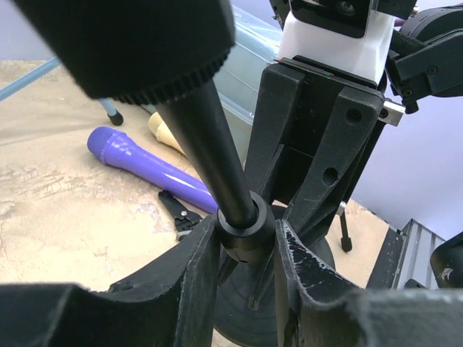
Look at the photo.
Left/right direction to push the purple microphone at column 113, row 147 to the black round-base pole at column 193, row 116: right.
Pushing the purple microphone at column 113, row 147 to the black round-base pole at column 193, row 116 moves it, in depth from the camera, closer
